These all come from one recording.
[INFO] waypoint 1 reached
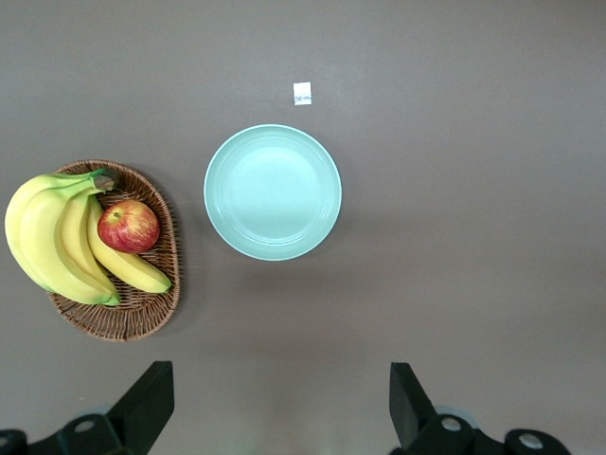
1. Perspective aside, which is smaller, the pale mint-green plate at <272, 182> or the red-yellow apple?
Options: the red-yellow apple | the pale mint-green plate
the red-yellow apple
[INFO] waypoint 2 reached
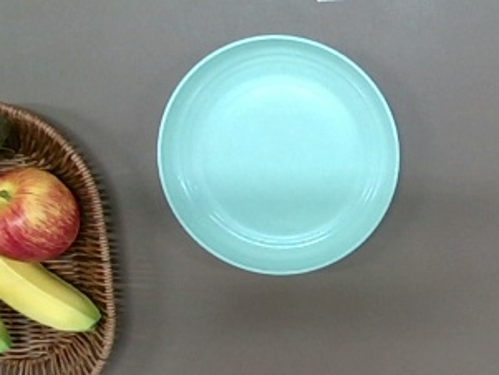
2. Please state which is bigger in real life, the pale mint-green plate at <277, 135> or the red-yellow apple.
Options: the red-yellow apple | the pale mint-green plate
the pale mint-green plate
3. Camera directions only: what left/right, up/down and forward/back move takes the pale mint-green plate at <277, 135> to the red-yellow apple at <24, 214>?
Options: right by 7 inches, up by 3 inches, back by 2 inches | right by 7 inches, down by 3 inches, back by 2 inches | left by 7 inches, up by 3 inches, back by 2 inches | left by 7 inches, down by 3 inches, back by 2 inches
left by 7 inches, down by 3 inches, back by 2 inches
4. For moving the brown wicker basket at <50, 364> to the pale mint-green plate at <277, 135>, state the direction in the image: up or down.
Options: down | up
up
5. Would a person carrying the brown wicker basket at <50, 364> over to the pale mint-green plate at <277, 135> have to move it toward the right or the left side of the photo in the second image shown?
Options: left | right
right
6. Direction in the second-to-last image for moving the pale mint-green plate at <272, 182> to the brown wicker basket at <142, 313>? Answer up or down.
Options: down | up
down
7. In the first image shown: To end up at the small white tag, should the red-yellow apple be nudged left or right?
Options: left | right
right
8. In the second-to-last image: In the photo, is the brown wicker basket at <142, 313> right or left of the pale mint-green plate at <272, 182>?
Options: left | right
left
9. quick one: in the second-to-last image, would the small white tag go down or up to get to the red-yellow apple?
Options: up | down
down
